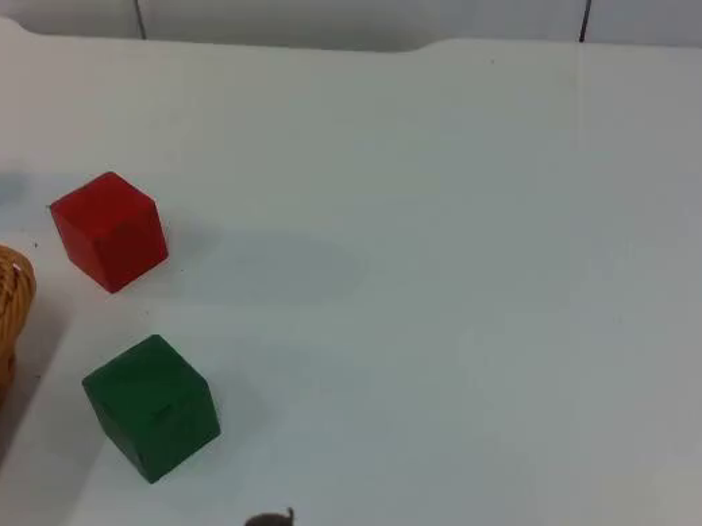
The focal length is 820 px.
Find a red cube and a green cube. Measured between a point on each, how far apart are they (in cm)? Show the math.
Red cube: at (110, 229), depth ≈ 51.0 cm
Green cube: at (153, 406), depth ≈ 41.9 cm
Offset in the image plane ≈ 11.3 cm
Depth offset = 51.0 - 41.9 = 9.1 cm
Straight-line distance = √(offset in the image plane² + depth offset²) = √(11.3² + 9.1²) = 14.5 cm
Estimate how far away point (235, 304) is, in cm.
53.2
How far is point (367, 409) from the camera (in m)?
0.473
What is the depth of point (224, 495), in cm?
44.0
